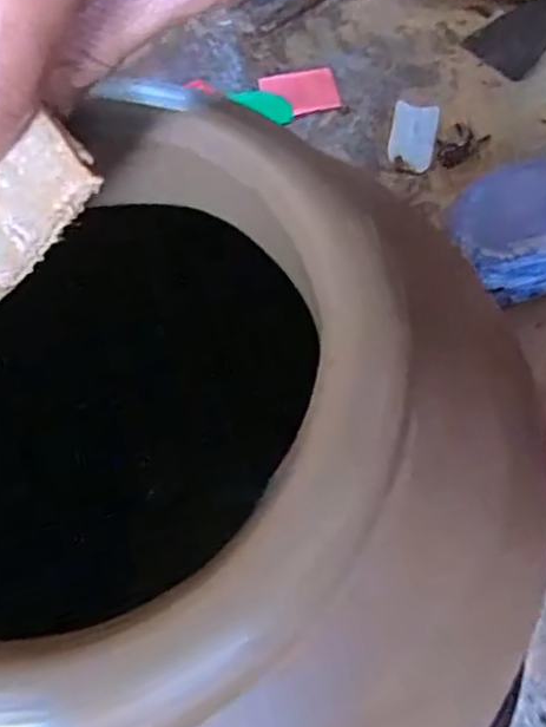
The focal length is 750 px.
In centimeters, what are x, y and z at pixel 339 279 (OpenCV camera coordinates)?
(1.4, -1.8, 15.5)

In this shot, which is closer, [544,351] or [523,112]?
[544,351]

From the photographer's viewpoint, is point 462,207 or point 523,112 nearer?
point 462,207

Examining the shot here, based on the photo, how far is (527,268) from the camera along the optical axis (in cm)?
55.3

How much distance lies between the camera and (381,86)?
2.221ft

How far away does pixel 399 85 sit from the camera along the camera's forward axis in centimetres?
67.8

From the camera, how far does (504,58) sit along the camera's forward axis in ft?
2.226

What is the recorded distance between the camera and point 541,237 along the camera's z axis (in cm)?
54.7

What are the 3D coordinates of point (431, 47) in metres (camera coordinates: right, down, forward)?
(0.153, -0.305, 0.694)

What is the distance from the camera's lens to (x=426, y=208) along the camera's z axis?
625 mm

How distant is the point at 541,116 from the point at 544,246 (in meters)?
0.177

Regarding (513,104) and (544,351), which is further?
(513,104)

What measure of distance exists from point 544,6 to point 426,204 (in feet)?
0.830

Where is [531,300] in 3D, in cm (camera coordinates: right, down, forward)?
(20.5, -5.1, 58.7)

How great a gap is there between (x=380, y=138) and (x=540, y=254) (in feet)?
0.615

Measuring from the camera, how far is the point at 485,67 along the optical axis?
0.677m

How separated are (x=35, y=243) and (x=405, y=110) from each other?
55.8 centimetres

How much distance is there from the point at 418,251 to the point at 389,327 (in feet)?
0.357

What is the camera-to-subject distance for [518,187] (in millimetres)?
578

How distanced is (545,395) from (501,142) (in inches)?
9.28

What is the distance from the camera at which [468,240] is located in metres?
0.568
